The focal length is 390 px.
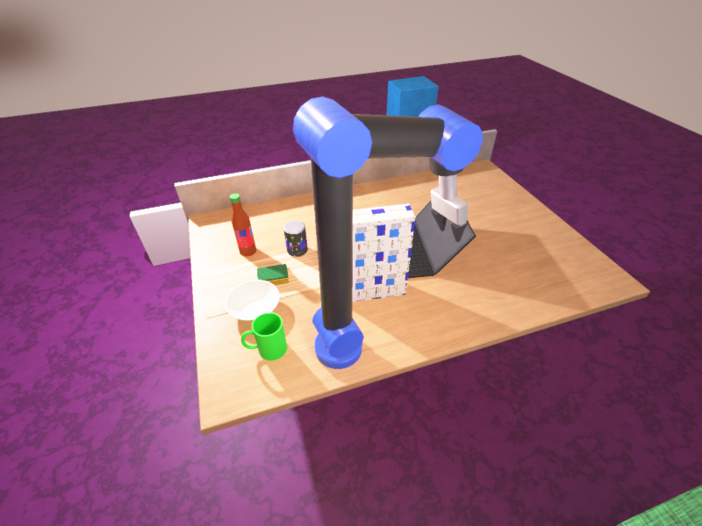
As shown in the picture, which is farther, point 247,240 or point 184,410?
point 184,410

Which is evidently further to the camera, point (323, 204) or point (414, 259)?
point (414, 259)

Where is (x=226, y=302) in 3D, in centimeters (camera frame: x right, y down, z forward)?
(-36.9, 11.9, 117.0)

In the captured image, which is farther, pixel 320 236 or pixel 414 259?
pixel 414 259

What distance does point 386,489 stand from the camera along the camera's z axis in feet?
5.299

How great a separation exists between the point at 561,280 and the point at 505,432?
34.11 inches

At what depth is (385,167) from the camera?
1.723 m

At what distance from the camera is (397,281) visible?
1198 millimetres

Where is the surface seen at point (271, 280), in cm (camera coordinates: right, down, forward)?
(-25.4, 5.8, 126.0)

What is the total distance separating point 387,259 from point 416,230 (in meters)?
0.385

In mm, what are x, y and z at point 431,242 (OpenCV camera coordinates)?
(279, -72, 1370)

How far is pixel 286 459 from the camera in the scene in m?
1.705

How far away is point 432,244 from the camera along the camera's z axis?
1363 millimetres

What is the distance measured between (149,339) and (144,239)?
0.664 meters

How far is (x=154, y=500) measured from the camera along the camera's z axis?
1.595 metres

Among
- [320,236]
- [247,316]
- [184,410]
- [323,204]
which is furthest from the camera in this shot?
[184,410]

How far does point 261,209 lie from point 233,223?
1.036ft

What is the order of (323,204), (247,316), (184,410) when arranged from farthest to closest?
1. (184,410)
2. (247,316)
3. (323,204)

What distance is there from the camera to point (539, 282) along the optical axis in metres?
1.280

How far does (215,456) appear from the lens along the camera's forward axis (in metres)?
1.718

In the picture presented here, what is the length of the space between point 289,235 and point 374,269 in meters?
0.340

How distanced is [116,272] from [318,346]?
2099 millimetres

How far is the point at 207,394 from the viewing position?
1.001 m
